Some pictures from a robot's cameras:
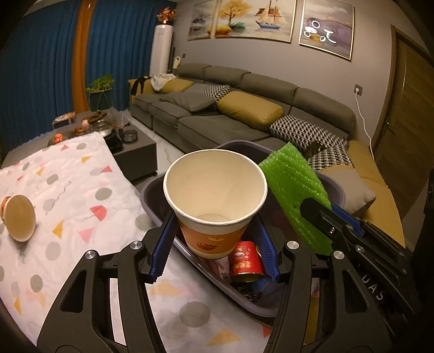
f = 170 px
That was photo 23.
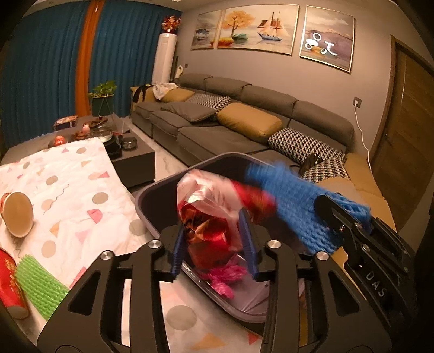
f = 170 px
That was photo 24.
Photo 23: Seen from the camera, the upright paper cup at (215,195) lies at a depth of 14 cm.
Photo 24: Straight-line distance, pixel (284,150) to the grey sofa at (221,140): 51 cm.
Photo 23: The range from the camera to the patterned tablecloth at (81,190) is 22 cm.
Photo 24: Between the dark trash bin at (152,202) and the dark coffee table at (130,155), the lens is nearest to the dark trash bin.
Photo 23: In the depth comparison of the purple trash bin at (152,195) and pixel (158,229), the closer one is pixel (158,229).
